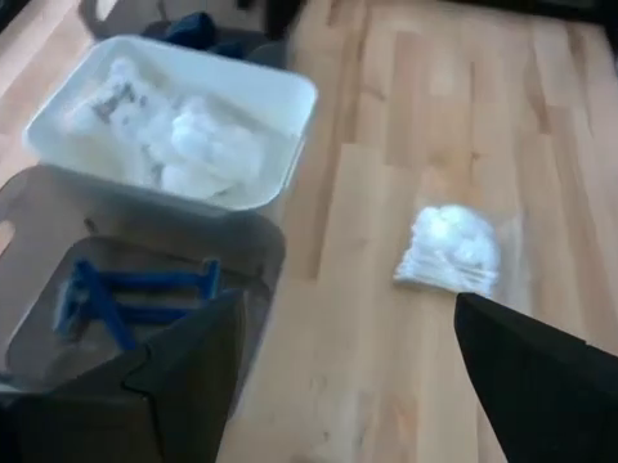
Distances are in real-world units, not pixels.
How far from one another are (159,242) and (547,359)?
1.058 feet

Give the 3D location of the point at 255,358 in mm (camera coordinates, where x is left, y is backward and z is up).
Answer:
(40, -311, -95)

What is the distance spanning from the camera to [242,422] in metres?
0.289

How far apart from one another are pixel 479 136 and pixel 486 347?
0.395 meters

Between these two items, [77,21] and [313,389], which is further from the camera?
[77,21]

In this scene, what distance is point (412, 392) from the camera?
0.304 m

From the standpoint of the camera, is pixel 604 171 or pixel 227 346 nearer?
pixel 227 346

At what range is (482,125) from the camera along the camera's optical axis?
44.6 centimetres

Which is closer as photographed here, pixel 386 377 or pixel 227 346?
pixel 227 346

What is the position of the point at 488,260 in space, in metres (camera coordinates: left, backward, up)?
(-0.145, -0.334, -0.023)

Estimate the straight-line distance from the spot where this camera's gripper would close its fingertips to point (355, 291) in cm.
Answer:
23.7

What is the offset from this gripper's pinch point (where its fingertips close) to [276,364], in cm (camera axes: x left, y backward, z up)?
(3.6, -20.1, -7.9)

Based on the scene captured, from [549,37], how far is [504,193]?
28.0 centimetres

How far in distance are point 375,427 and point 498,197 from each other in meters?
0.244

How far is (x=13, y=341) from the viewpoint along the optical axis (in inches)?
11.95

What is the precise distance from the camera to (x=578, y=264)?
366 millimetres

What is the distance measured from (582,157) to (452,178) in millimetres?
150

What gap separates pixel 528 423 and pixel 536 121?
460 millimetres

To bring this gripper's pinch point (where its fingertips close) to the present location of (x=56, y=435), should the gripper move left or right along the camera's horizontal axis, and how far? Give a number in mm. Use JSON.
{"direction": "left", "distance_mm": 36}

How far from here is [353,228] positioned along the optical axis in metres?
0.373

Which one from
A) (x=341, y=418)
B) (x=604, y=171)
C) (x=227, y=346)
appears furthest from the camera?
(x=604, y=171)

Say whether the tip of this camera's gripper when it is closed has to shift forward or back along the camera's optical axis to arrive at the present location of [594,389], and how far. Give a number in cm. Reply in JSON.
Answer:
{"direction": "back", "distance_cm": 4.9}

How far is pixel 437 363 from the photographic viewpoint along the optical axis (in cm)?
31.6

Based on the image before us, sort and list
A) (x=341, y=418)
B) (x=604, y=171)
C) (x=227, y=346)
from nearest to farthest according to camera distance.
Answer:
1. (x=227, y=346)
2. (x=341, y=418)
3. (x=604, y=171)

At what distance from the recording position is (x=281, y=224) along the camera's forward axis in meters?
0.370

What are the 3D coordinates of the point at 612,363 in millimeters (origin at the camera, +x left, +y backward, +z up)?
(-50, -67, -22)

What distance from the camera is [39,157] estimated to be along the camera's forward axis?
11.69 inches
